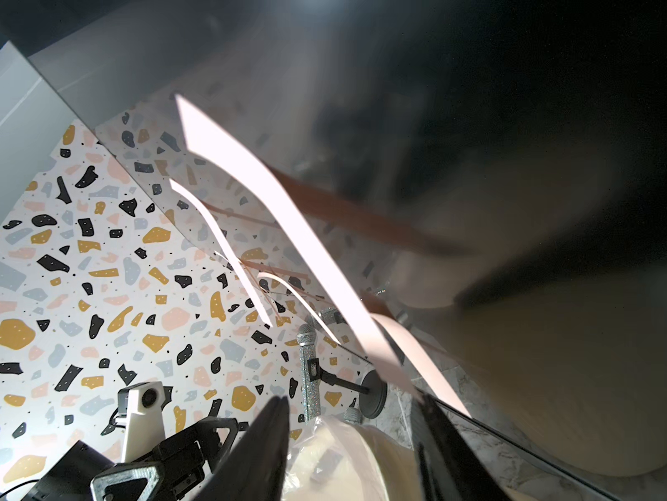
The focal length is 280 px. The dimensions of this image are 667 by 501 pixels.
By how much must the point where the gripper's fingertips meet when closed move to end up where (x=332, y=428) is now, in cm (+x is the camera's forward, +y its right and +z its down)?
(18.6, -0.7, 11.6)

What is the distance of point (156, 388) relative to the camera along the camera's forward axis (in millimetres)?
385

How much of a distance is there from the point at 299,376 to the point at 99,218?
64.9cm

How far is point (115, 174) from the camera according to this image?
29.84 inches

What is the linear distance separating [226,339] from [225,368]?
0.07 m

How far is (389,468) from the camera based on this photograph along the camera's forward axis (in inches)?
8.93

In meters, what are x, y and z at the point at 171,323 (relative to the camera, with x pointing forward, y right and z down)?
(0.752, -0.415, 0.176)

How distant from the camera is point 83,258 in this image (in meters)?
0.71

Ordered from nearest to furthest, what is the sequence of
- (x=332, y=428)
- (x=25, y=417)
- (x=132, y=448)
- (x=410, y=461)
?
(x=410, y=461)
(x=332, y=428)
(x=132, y=448)
(x=25, y=417)

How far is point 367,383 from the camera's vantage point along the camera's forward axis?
2.554ft

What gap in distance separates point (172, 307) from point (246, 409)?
322mm

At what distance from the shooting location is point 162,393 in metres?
0.39

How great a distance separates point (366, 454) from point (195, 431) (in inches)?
11.41

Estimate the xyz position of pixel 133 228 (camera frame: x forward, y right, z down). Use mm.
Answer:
(756, -511, -53)

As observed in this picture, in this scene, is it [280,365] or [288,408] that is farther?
[280,365]

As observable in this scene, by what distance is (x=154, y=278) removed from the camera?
2.478 ft

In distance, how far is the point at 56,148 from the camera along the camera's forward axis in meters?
0.72

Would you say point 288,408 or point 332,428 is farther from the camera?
point 332,428

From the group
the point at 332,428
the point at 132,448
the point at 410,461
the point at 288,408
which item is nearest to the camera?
the point at 288,408

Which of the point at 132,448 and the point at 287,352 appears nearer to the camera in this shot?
the point at 132,448

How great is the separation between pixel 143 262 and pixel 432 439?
0.85 m

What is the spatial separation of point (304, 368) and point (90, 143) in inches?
29.61

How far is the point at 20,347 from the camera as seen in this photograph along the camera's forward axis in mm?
648

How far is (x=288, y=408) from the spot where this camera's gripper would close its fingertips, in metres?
0.02

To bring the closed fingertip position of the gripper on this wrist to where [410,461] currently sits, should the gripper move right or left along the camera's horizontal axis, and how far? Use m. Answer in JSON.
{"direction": "right", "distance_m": 0.064}

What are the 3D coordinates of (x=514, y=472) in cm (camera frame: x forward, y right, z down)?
(38.7, 26.3, 29.8)

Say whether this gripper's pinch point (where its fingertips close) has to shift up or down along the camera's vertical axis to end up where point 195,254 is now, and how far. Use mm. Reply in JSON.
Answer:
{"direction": "up", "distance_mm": 39}
